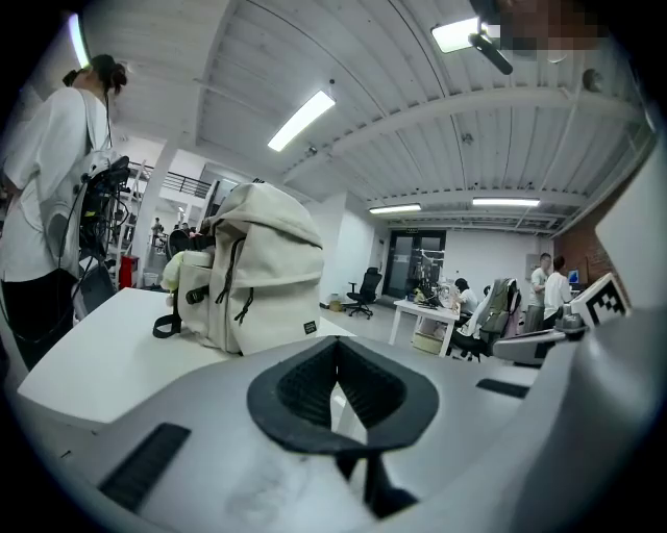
true distance the spot at pixel [454, 206] to the spot at pixel [348, 308] - 11.5ft
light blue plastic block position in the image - not in view
the spot at pixel [200, 325] distance from viewpoint - 0.9ft
more remote of the spot at pixel [417, 337] and the bag at [261, 272] - the spot at pixel [417, 337]
